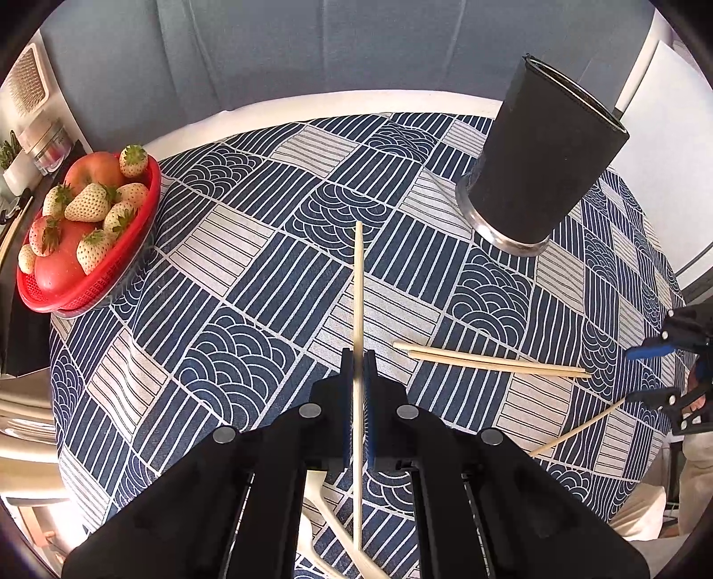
Between the spot at pixel [262, 210] and the spot at pixel [522, 187], which is nearer the lens? Answer in a sentence.
Answer: The spot at pixel [522, 187] is closer.
Range to the spot at pixel [257, 125]? Tell me briefly.
Answer: Roughly 29.0 cm from the viewpoint.
So how far away from us is the spot at pixel [149, 276] in this picture? Answer in a sentence.
Answer: It's roughly 19.0 cm from the lens.
Give me the range from the camera to the spot at pixel [473, 132]. Tell me briefly.
Answer: Maybe 31.8 cm.
Can you tell how far the spot at pixel [255, 295] is from the camera? Tell me briefly.
Answer: 19.6 cm from the camera.
